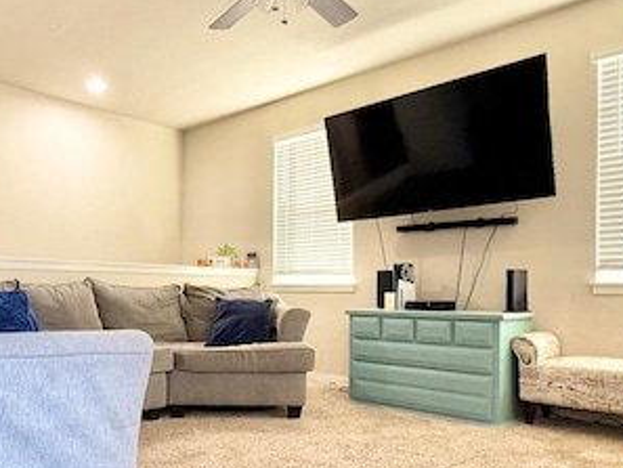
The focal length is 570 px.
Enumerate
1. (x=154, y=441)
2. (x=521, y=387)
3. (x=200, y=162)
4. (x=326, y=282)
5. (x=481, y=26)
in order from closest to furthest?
1. (x=154, y=441)
2. (x=521, y=387)
3. (x=481, y=26)
4. (x=326, y=282)
5. (x=200, y=162)

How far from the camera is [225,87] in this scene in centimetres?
516

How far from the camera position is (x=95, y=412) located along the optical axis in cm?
133

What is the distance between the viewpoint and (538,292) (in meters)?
4.21

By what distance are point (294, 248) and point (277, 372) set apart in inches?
79.5

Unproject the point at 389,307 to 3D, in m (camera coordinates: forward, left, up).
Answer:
(4.49, -0.54, -0.58)

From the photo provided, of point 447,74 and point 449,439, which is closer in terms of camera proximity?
point 449,439

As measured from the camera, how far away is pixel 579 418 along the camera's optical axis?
396cm

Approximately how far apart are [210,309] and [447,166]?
1973 mm

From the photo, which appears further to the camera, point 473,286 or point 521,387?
point 473,286

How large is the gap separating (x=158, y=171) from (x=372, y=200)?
258 centimetres

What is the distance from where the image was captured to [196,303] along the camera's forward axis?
4435mm

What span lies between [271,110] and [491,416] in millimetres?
3416

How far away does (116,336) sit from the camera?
1.43 m

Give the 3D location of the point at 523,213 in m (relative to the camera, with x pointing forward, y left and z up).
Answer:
(4.32, -1.36, 0.11)

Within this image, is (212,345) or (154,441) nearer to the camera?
(154,441)

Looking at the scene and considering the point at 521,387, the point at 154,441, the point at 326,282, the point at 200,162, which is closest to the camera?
the point at 154,441

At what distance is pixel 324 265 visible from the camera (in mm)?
5308

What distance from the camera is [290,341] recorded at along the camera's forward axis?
393 centimetres

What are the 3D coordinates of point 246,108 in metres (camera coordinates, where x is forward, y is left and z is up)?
(5.81, 0.70, 1.23)

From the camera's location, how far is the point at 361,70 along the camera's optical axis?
5.11 m

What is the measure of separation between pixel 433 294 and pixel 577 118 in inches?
57.9

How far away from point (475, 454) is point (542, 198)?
179 cm
